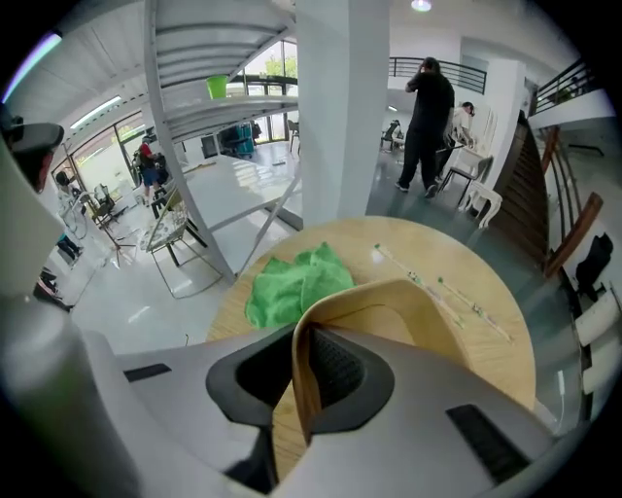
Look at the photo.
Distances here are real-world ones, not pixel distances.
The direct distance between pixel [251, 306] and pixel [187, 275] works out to 136 cm.
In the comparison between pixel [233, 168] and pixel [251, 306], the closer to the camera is pixel [251, 306].
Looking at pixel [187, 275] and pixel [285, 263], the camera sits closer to pixel [285, 263].
